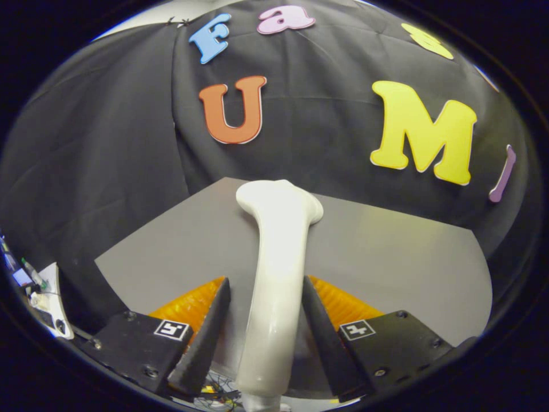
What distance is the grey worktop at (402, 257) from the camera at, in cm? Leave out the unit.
16.3
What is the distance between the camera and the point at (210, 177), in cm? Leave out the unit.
69.2
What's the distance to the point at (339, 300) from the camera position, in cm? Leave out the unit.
10.0
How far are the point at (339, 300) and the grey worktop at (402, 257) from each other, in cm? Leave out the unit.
11.9
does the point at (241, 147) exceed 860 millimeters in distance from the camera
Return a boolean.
false
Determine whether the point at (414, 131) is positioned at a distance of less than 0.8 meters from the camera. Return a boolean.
true
